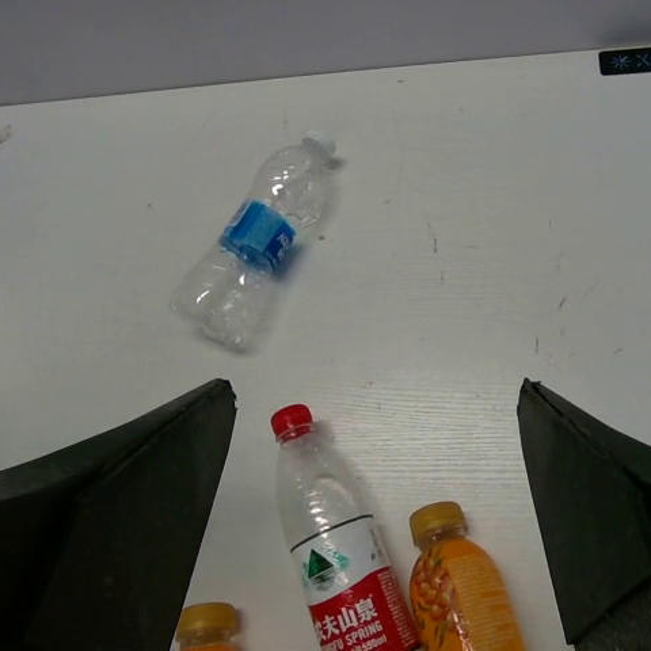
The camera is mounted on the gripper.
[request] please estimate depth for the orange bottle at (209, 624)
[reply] 37.3 cm.
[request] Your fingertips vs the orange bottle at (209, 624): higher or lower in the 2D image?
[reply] Higher.
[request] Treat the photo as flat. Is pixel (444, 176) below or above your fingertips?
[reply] Above.
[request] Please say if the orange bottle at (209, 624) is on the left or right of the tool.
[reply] Left.
